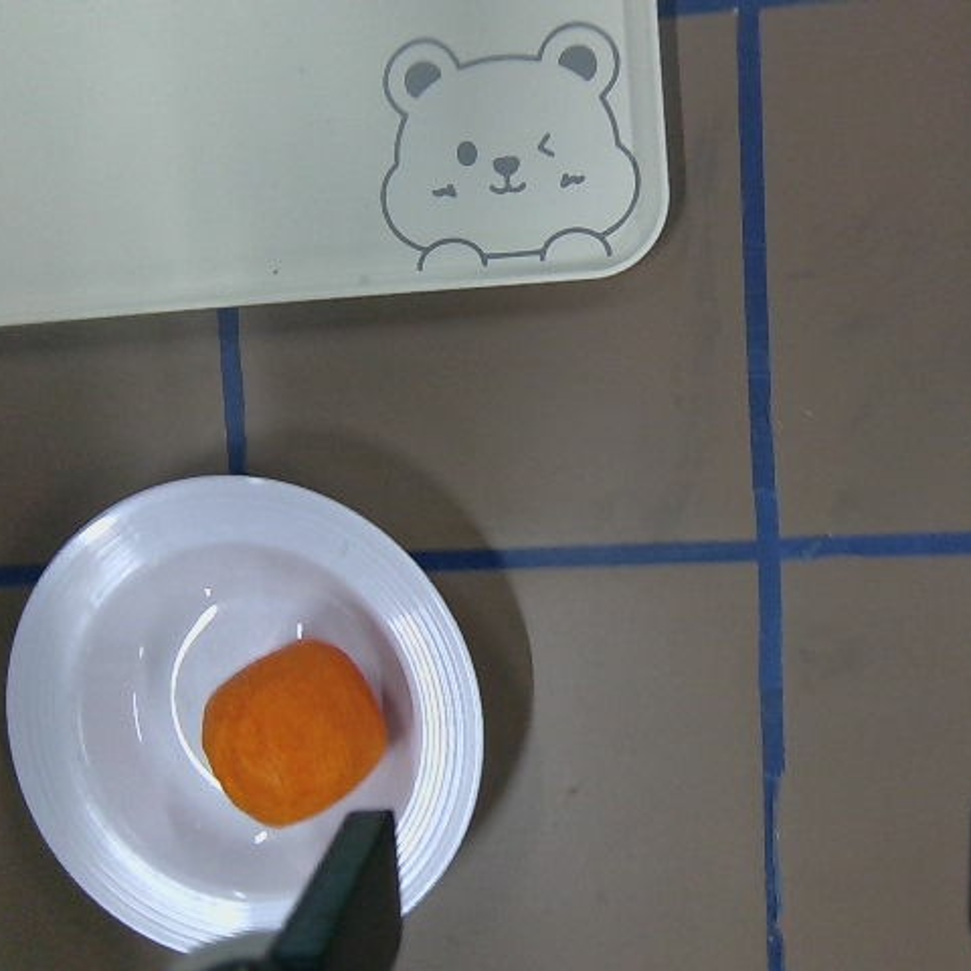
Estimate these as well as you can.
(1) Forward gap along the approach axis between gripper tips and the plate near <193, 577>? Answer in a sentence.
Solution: The plate near <193, 577> lies ahead of the gripper tips, along the gripper axis, by 27cm.
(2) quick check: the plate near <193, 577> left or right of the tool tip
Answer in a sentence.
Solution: To line up with the plate near <193, 577>, the gripper must shift left.
